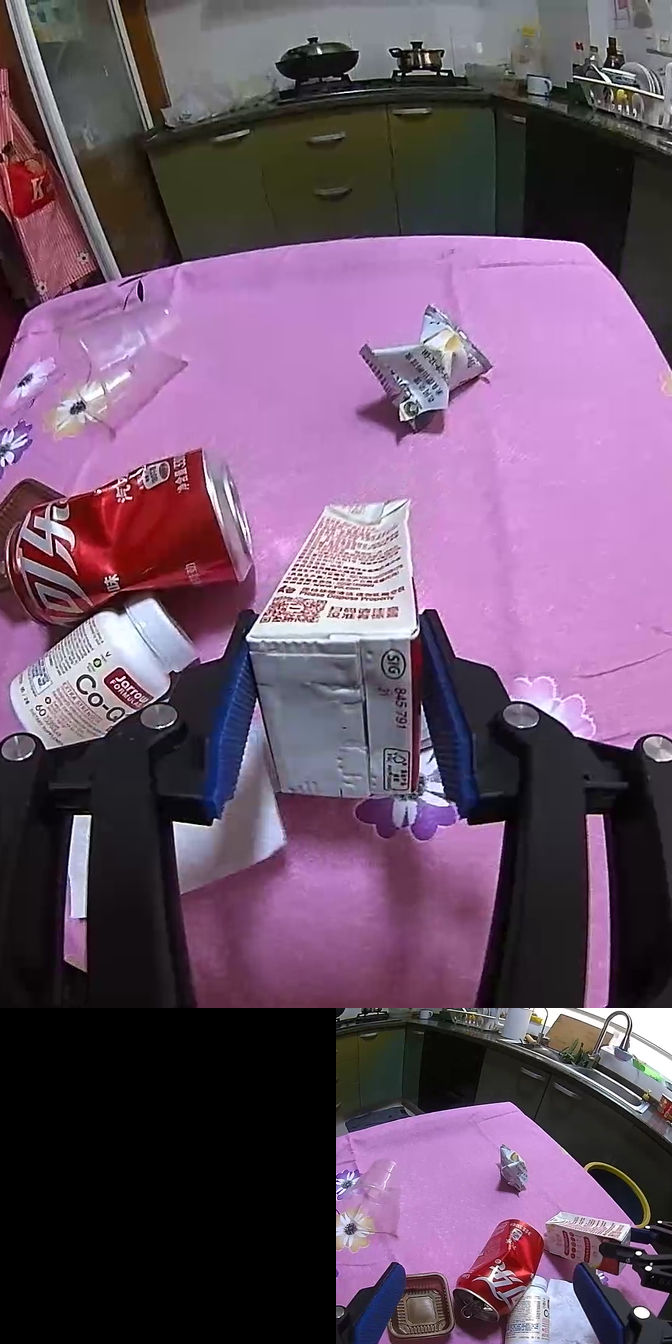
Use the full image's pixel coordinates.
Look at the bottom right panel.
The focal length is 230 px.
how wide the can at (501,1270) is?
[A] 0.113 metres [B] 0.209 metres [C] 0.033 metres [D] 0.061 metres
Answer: [D]
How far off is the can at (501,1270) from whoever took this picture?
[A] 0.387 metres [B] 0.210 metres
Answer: [B]
